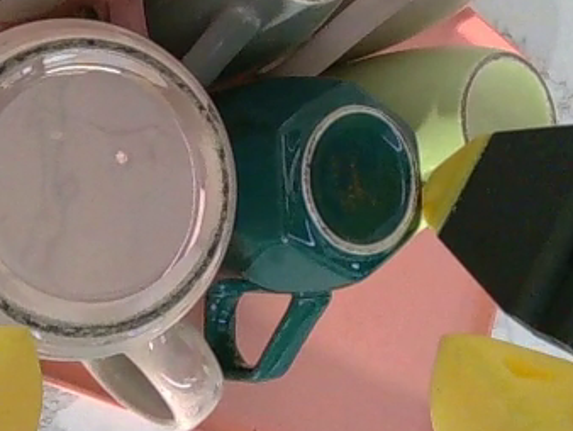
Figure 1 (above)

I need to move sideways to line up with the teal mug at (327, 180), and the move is 3 cm to the right.
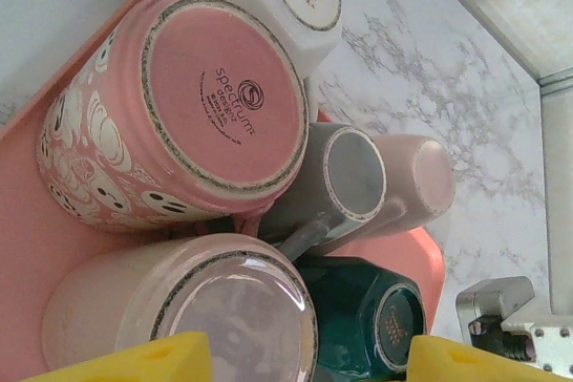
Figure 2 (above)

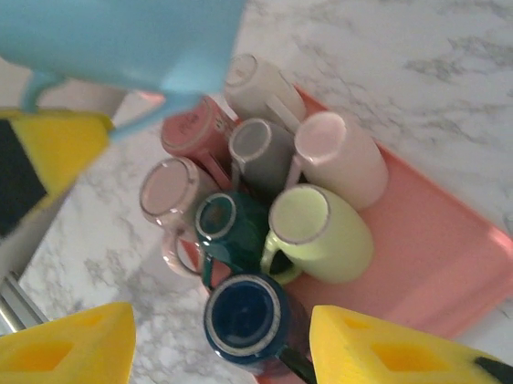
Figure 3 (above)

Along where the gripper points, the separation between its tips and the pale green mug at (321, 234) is 18 cm.
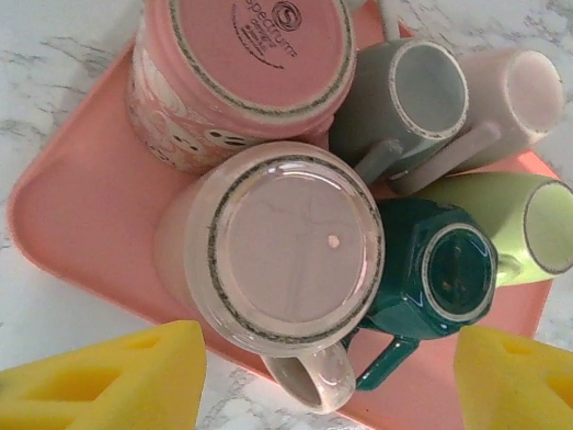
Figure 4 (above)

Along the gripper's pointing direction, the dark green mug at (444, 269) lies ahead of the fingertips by 10 cm.
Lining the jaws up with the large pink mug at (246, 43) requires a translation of 3 cm to the left and 5 cm up.
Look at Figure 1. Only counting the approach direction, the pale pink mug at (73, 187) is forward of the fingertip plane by 7 cm.
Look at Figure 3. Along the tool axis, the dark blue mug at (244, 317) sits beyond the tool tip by 17 cm.
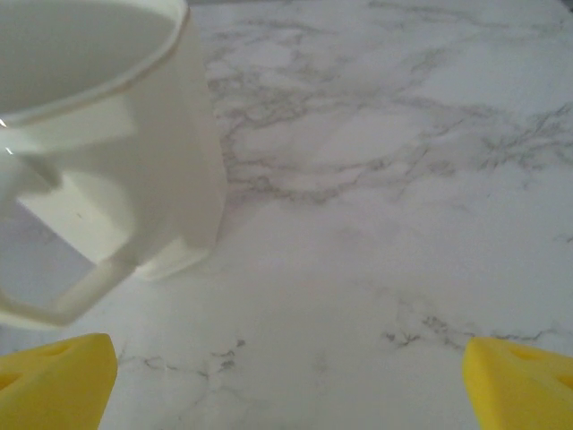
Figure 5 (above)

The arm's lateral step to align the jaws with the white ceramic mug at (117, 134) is 5 cm to the left.
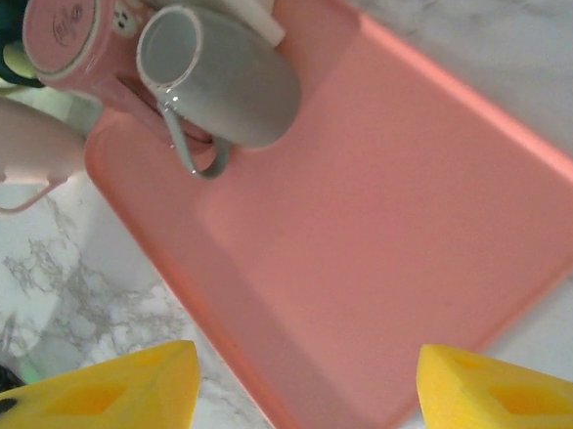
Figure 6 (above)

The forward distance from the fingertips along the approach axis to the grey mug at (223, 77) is 18 cm.
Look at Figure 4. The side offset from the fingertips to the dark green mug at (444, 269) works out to 5 cm to the right.
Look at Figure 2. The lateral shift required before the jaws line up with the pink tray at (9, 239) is 15 cm to the left.
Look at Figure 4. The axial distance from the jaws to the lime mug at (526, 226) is 14 cm.
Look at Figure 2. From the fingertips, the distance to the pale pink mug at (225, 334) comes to 6 cm.
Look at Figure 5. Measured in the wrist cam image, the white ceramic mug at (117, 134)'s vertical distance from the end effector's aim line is 5 cm up.
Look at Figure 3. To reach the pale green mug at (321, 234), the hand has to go right.
